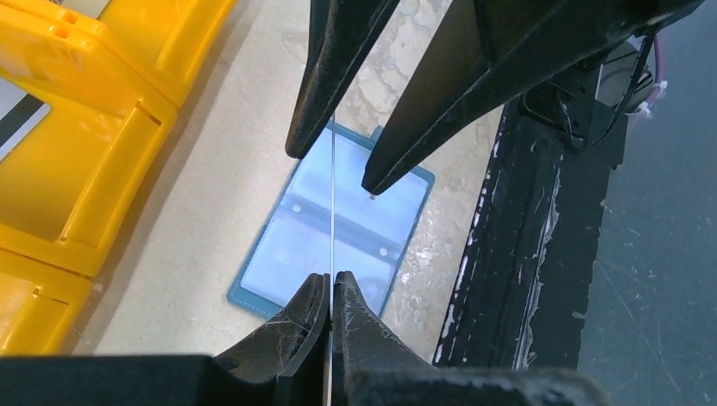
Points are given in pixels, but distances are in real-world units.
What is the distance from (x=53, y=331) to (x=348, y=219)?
0.191 meters

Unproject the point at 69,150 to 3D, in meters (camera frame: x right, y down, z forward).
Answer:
(-0.196, -0.036, 0.288)

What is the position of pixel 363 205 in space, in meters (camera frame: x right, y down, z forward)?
(0.003, 0.002, 0.323)

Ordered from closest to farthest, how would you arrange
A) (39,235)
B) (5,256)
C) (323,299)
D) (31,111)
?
(323,299) < (5,256) < (39,235) < (31,111)

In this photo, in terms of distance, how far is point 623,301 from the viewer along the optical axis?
0.356 meters

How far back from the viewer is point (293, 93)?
345 mm

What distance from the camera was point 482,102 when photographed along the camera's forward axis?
10.1 cm

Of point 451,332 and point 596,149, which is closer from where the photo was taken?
point 451,332

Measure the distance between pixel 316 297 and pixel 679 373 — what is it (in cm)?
38.2

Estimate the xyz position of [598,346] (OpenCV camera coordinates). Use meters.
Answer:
(0.191, 0.114, 0.339)

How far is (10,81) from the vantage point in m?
0.292

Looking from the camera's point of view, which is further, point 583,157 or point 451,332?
point 583,157

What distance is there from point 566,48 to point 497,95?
17 mm

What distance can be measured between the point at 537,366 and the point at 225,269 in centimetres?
24.0

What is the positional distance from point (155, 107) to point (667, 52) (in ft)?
1.677

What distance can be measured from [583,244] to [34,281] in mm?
386

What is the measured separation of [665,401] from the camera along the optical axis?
0.339 meters

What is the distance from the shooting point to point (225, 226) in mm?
301

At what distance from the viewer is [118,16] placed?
0.323m

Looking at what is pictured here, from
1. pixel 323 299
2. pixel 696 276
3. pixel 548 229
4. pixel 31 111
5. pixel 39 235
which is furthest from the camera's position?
pixel 696 276

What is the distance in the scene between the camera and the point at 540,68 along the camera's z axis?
0.301ft

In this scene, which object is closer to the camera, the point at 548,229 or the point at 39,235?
the point at 39,235

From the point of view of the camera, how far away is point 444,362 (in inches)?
12.17
